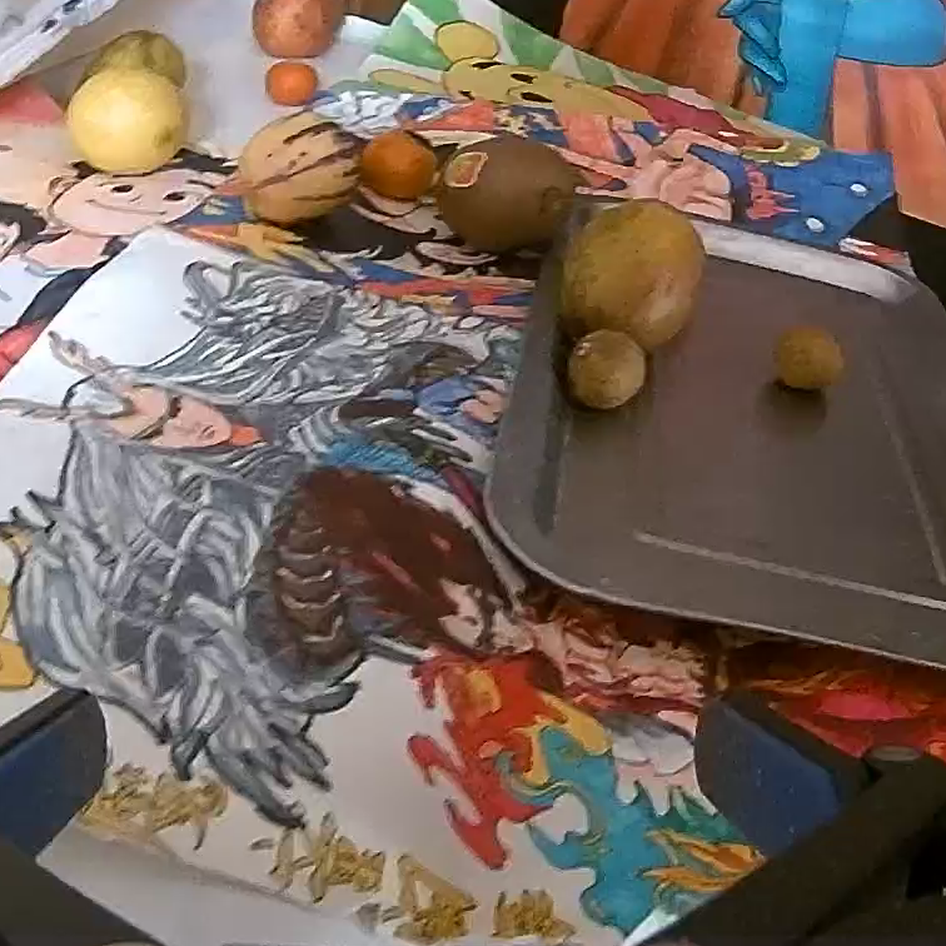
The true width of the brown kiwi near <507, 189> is 5.8 cm.
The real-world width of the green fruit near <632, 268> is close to 5.2 cm.
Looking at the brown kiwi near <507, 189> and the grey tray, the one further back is the brown kiwi.
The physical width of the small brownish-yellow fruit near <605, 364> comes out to 2.7 cm.
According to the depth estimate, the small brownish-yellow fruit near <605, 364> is 30.7 cm from the camera.
